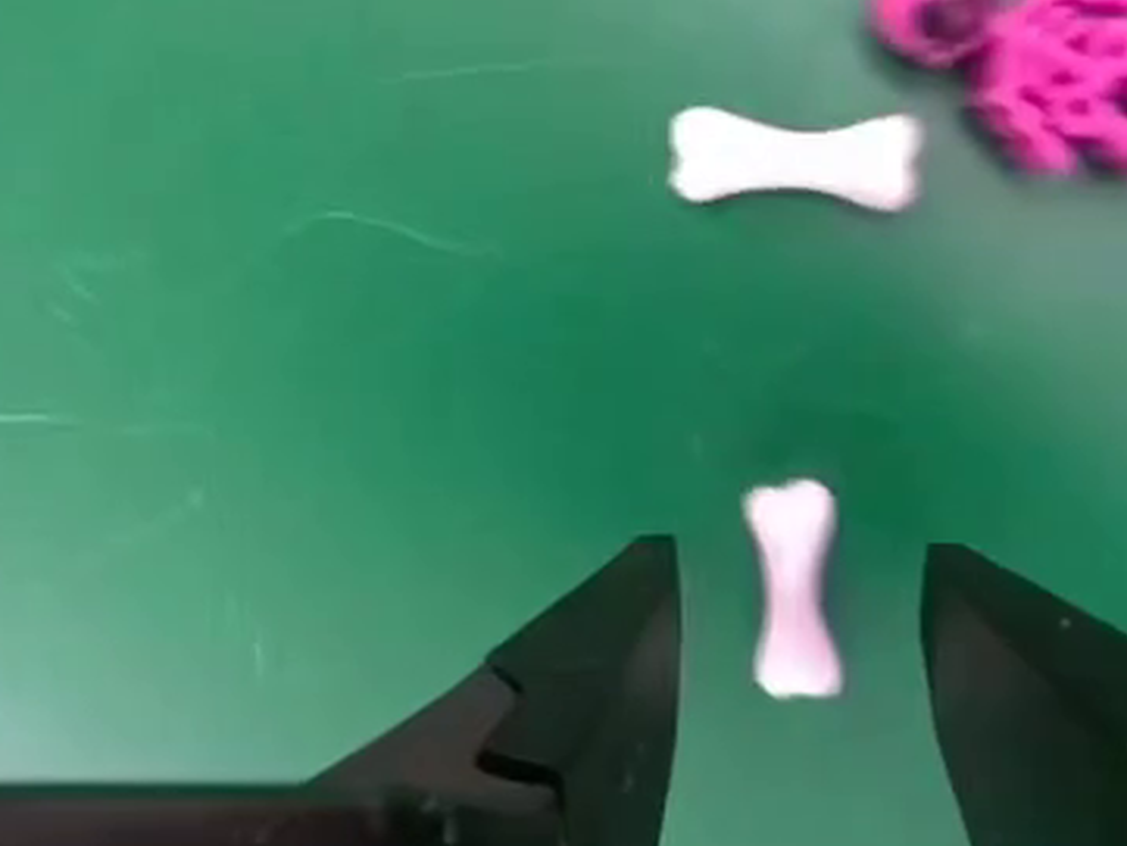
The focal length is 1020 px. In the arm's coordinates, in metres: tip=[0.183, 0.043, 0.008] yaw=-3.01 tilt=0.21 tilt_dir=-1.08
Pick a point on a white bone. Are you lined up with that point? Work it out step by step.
White bone: pixel (794, 588)
Spot straight below the gripper: (814, 570)
Gap right in the picture ≈ -0.001 m
Gap up in the picture ≈ -0.003 m
Picture right, in the arm's axes = (cos(yaw), sin(yaw)) = (cos(-3.01), sin(-3.01)) = (-0.991, -0.131)
Picture up, in the arm's axes = (-sin(yaw), cos(yaw)) = (0.131, -0.991)
Move = gap right × picture right + gap up × picture up = -0.001 × (-0.991, -0.131) + (-0.003) × (0.131, -0.991) = (0.001, 0.003) m
New position = tip + move = (0.183, 0.043) + (0.001, 0.003) = (0.184, 0.046) m
Distance to move = √(0.001² + 0.003²) = 0.003 m
Lined up (within 0.02 m)? 0.003 < 0.02, so yes
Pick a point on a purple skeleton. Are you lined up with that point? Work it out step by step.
Purple skeleton: pixel (1047, 57)
Spot straight below the gripper: (814, 570)
Gap right in the picture ≈ 0.021 m
Gap up in the picture ≈ 0.053 m
Picture right, in the arm's axes = (cos(yaw), sin(yaw)) = (cos(-3.01), sin(-3.01)) = (-0.991, -0.131)
Picture up, in the arm's axes = (-sin(yaw), cos(yaw)) = (0.131, -0.991)
Move = gap right × picture right + gap up × picture up = 0.021 × (-0.991, -0.131) + 0.053 × (0.131, -0.991) = (-0.014, -0.055) m
New position = tip + move = (0.183, 0.043) + (-0.014, -0.055) = (0.169, -0.012) m
Distance to move = √((-0.014)² + (-0.055)²) = 0.057 m
Lined up (within 0.02 m)? 0.057 ≥ 0.02, so no
